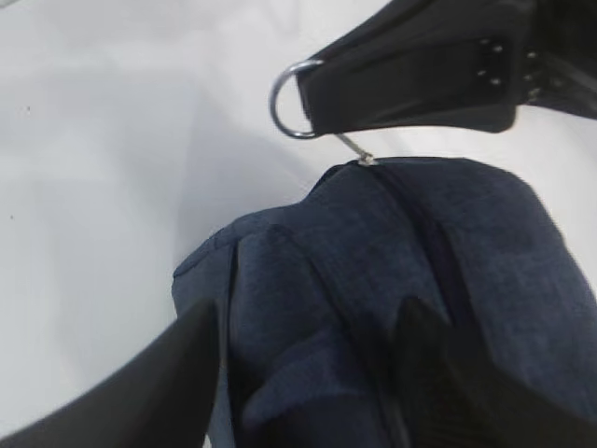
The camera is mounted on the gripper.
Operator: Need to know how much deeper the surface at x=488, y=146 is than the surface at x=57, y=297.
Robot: About 13.3 cm.
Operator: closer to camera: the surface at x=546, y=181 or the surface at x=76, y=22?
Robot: The surface at x=76, y=22.
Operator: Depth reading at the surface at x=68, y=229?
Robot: About 28.4 cm.
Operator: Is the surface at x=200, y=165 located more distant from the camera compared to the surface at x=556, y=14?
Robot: Yes.
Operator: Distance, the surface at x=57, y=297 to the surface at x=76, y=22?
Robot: About 18.4 cm.
